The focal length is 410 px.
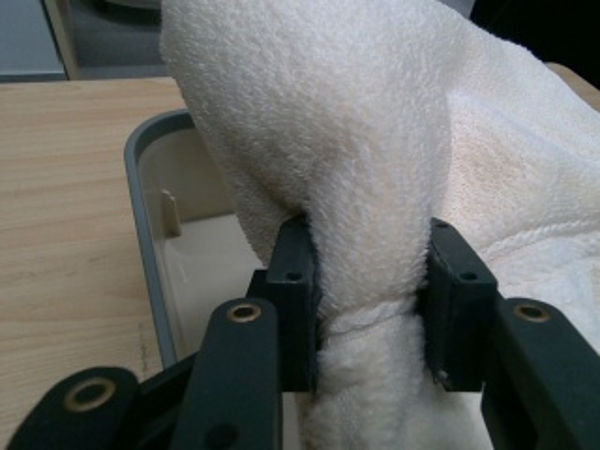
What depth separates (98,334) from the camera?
0.780ft

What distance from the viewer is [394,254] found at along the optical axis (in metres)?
0.08

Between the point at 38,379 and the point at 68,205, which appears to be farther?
the point at 68,205

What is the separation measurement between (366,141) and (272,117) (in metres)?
0.02

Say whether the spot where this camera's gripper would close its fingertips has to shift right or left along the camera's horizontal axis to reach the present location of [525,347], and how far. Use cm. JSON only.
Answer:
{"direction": "right", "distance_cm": 1.8}

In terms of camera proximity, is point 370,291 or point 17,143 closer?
point 370,291

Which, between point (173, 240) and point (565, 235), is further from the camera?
point (173, 240)

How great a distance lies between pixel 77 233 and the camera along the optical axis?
0.921 ft

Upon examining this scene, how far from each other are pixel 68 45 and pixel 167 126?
4.012 feet

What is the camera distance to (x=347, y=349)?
0.08 meters

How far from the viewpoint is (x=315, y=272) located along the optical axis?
0.281 feet

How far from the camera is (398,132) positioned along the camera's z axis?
0.09 meters

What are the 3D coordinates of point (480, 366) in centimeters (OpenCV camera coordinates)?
(3.5, 2.8, 7.7)

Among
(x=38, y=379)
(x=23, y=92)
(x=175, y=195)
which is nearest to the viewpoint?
(x=38, y=379)

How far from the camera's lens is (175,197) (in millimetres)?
270

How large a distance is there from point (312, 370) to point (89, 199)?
27.3cm

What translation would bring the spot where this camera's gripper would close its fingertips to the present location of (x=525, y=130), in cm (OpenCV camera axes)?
(5.2, -3.6, 0.5)

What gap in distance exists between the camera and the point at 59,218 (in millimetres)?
286

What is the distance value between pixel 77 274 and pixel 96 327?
0.132 feet

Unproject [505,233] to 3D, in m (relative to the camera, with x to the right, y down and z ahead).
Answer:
(0.053, 0.002, 0.101)

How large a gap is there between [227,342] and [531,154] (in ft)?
0.31

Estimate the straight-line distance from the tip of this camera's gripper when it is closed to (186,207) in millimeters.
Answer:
194

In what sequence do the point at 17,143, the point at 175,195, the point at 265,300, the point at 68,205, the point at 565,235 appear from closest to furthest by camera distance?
the point at 265,300 < the point at 565,235 < the point at 175,195 < the point at 68,205 < the point at 17,143

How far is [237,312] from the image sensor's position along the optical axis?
2.86 inches

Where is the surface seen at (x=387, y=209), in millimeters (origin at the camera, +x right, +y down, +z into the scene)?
(18, -3, 84)

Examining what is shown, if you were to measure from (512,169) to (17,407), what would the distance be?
0.807 ft

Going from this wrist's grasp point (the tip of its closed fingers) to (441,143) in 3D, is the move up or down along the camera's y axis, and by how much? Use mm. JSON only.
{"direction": "up", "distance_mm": 28}
